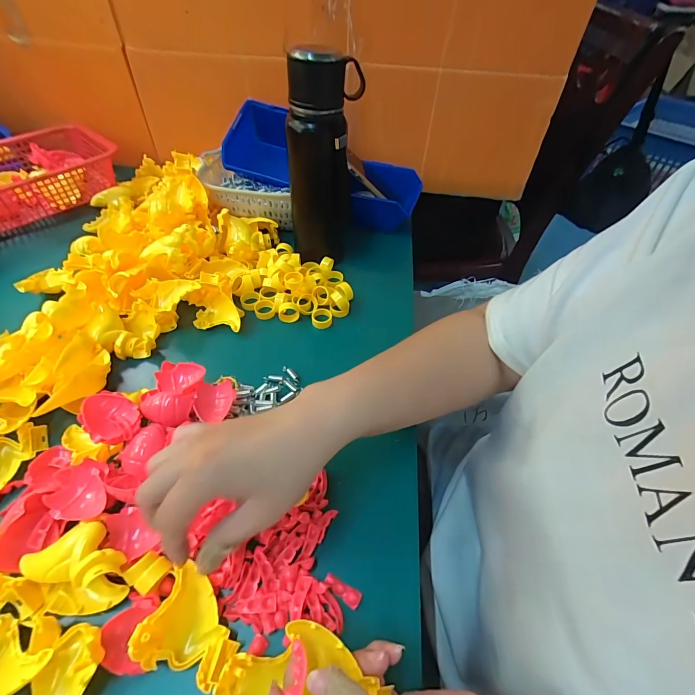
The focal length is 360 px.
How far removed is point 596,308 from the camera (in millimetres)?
247

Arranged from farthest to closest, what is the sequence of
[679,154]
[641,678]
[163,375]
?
[679,154], [163,375], [641,678]

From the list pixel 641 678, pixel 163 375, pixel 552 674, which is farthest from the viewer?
pixel 163 375

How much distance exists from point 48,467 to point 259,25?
0.74 metres

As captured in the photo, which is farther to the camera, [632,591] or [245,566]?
[245,566]

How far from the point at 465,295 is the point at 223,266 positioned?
427mm

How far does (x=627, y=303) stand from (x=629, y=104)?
0.78 metres

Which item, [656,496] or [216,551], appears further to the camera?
[216,551]

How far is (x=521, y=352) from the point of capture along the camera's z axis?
1.042ft

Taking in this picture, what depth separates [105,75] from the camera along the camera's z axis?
57.6 cm

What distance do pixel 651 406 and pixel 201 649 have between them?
0.32m

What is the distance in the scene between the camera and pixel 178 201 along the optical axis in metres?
0.51

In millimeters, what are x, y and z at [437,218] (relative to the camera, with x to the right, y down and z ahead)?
(239, -343, 961)

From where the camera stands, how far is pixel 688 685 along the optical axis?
0.542ft

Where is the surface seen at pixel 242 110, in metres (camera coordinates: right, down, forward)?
(-0.170, -0.383, 0.576)

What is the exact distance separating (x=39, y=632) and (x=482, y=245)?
113.9cm

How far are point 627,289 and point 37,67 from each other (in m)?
0.88

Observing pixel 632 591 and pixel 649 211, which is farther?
pixel 649 211

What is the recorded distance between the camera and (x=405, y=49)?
0.51m

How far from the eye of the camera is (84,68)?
1.885ft

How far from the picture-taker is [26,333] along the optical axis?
0.35 meters

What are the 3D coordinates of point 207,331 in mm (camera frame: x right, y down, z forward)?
(-170, -20, 439)

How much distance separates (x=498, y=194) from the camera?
67.8cm
